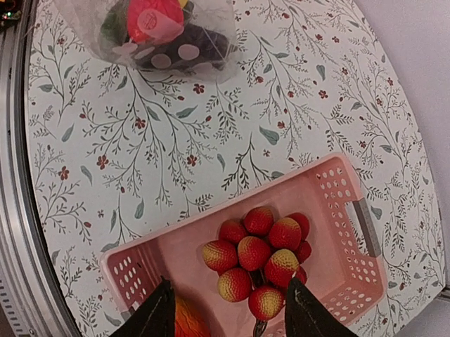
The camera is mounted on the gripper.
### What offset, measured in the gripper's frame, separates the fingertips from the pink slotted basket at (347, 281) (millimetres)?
Right 181 millimeters, down 195 millimeters and forward 134 millimeters

